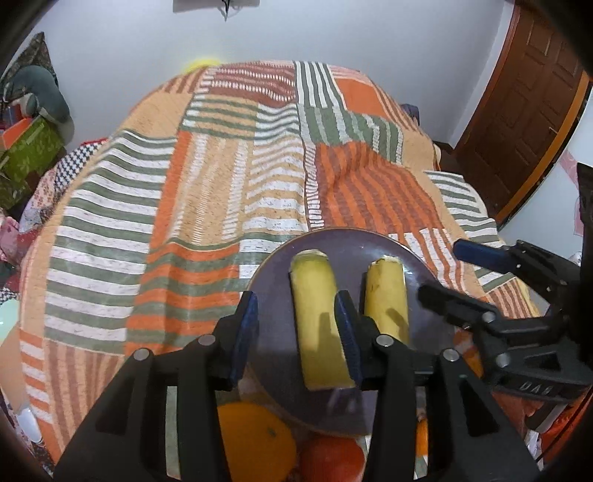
> camera-to-point 284,432 minus camera-to-point 350,332? (Unit: inches) Number only.
0.8
> camera-to-point 218,116 minus camera-to-point 264,248? (Unit: inches) Number only.
4.1
> camera-to-point 186,272 minus camera-to-point 295,343? (Unit: inches) Number only.
1.2
> Please estimate how far point 284,432 lies from point 264,248. (Unit: inches) Number only.
6.1
> Guess how far point 377,367 is from the lens. (Unit: inches) Number only.
2.6
